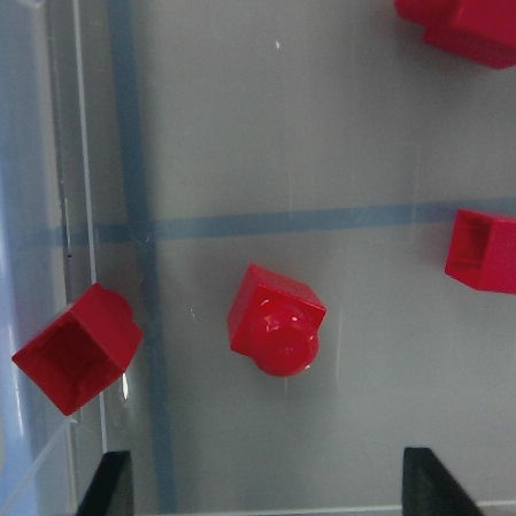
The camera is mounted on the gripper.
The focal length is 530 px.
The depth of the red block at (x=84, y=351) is 20.4 cm.
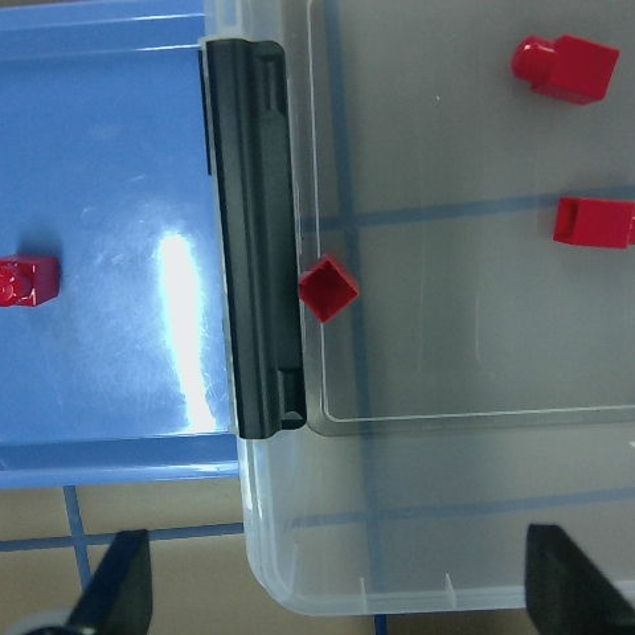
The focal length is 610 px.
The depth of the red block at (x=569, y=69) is 38.0 cm.
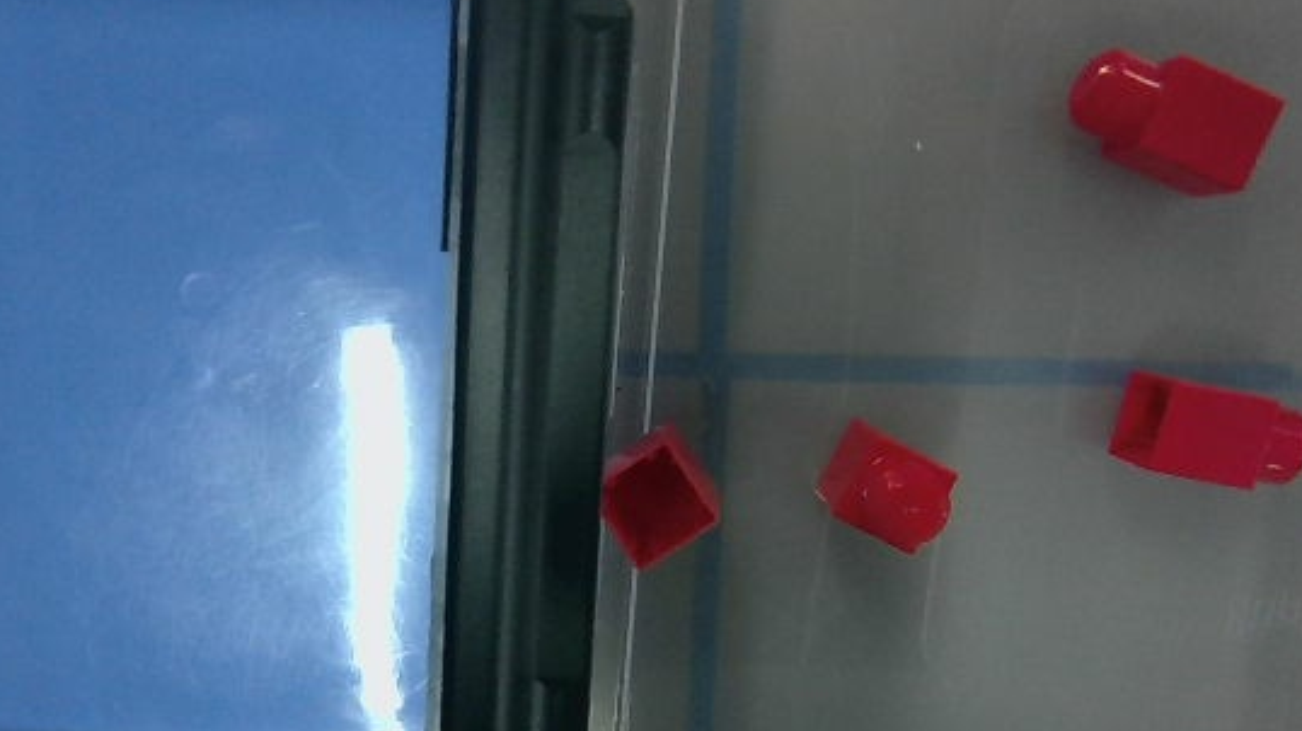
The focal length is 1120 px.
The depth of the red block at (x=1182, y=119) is 35.1 cm.
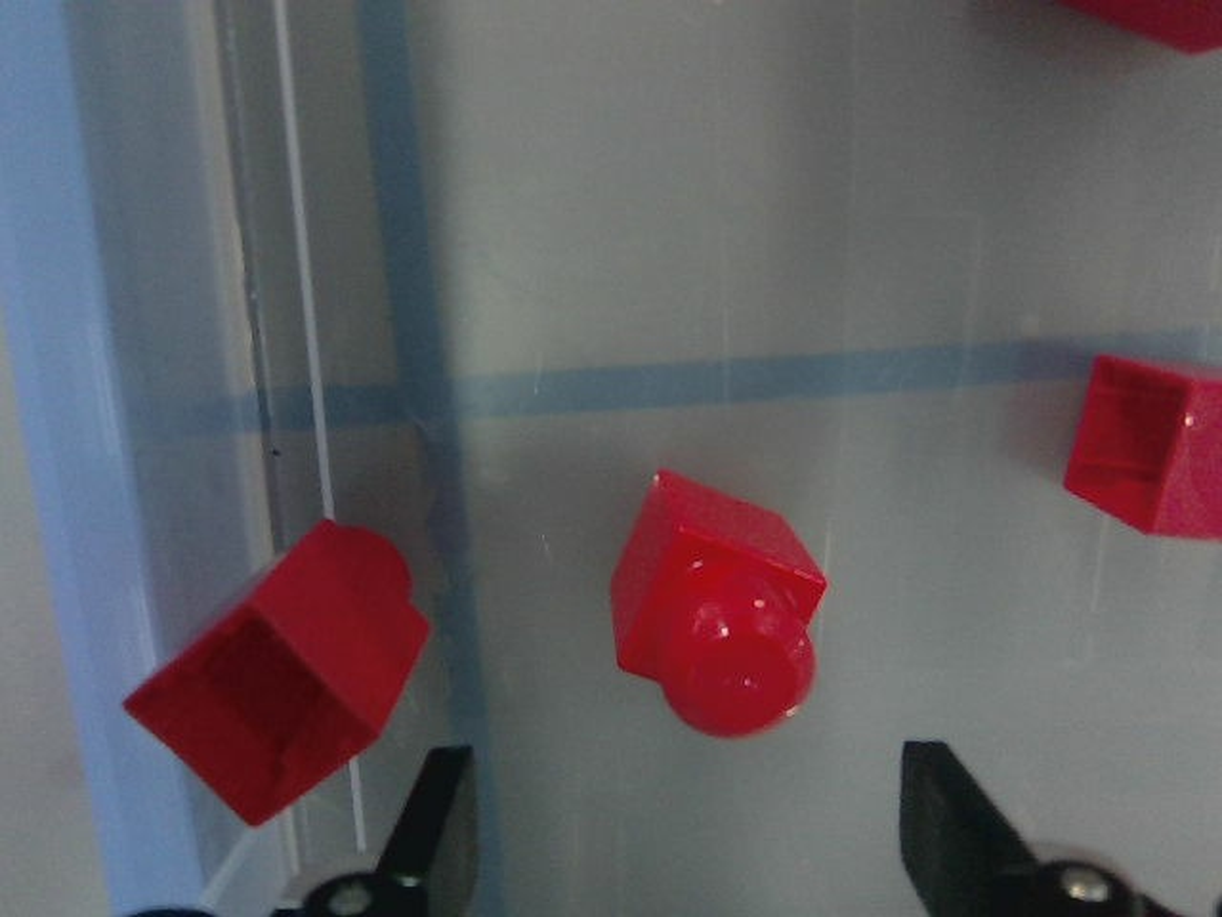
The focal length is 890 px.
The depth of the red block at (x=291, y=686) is 15.7 cm.
